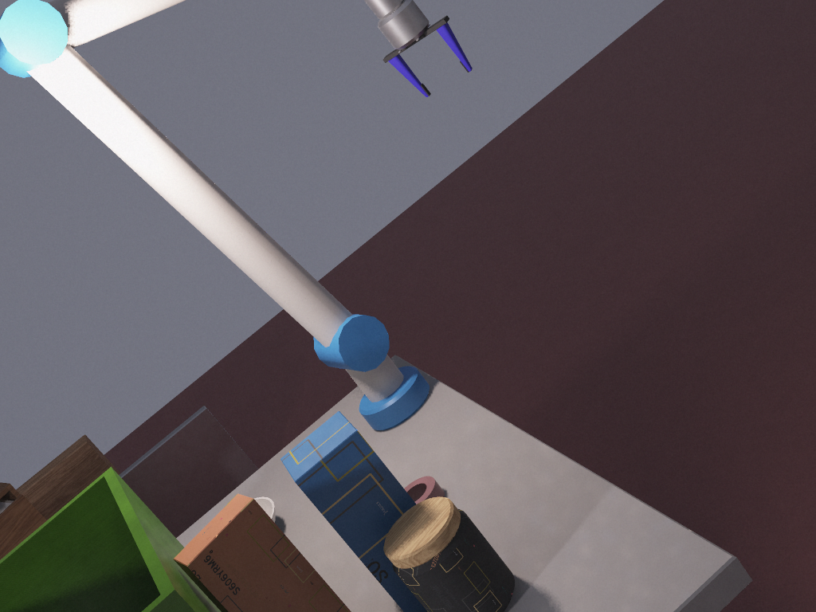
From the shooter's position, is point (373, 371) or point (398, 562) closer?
point (398, 562)

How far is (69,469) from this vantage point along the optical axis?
4.213m

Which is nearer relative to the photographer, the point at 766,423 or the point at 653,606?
the point at 653,606

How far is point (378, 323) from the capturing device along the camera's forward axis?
138.8 cm

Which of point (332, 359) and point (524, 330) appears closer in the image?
point (332, 359)

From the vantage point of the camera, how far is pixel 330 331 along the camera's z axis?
1.374 m

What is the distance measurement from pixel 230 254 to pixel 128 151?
17.0cm

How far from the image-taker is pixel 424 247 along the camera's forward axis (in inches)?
199.22

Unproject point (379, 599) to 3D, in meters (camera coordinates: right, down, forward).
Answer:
(-0.028, 0.294, 1.098)

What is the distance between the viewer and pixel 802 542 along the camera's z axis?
6.869ft

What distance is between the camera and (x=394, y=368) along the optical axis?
1.421m

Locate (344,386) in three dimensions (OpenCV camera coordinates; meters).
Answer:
(-0.244, 0.309, 4.230)

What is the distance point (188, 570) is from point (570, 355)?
95.22 inches

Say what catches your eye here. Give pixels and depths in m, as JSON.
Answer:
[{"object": "box", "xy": [354, 496], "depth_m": 0.988}]

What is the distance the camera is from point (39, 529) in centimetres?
119.1

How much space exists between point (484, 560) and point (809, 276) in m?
2.157

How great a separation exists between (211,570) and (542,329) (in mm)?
2665

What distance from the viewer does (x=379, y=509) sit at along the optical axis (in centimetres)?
99.8
